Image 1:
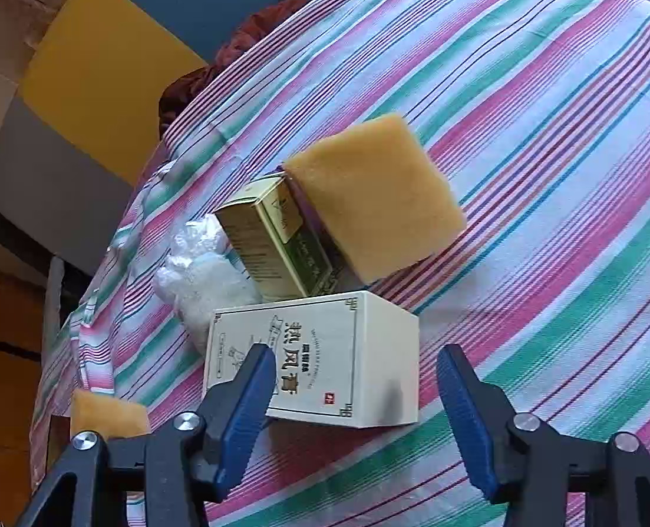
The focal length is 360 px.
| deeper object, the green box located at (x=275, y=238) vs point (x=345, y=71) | point (x=345, y=71) |
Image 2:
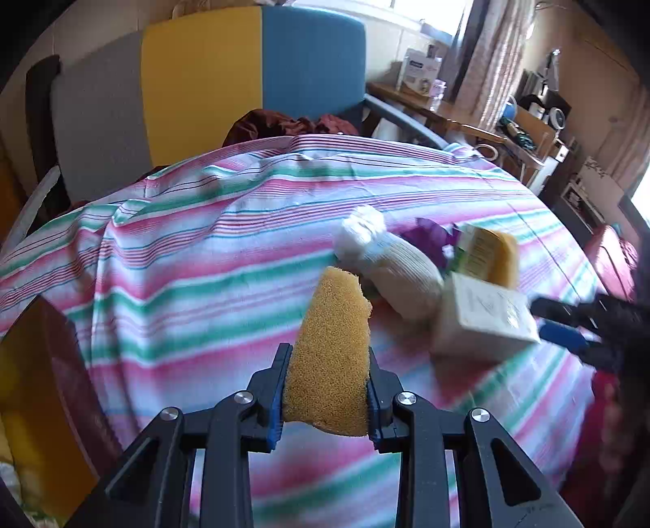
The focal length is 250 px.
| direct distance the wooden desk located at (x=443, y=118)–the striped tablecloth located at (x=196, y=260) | 88.9cm |
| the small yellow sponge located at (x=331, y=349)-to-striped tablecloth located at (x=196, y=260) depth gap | 11.6cm |
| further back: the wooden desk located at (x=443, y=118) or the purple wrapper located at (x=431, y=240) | the wooden desk |
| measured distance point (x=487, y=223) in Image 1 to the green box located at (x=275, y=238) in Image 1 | 10.2cm |
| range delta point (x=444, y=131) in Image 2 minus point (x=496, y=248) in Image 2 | 50.2cm |
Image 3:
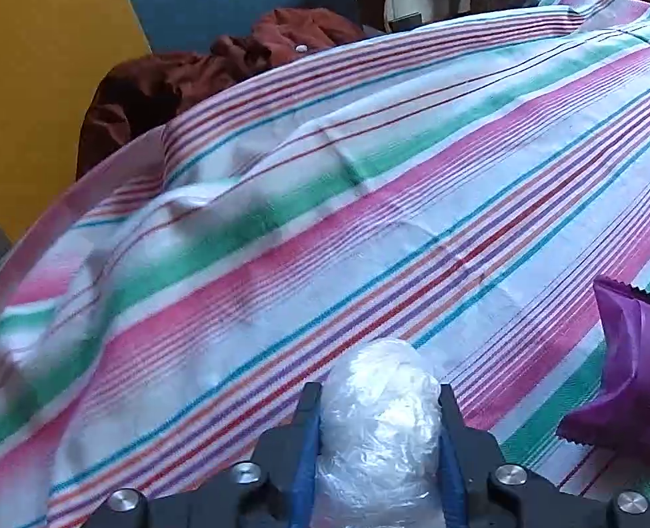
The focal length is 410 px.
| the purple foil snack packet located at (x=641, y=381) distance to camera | 8.8cm |
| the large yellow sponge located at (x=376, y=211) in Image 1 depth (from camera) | 15.1cm |
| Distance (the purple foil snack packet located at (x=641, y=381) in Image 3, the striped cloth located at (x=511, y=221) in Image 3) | 9.2cm |
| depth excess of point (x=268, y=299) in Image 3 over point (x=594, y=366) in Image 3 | 4.0cm |
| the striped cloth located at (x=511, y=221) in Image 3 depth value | 16.3cm |
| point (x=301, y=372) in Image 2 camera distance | 8.8cm |
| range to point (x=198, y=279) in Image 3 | 16.2cm |
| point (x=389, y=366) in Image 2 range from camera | 18.4cm |
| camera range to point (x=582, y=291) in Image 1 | 12.5cm |
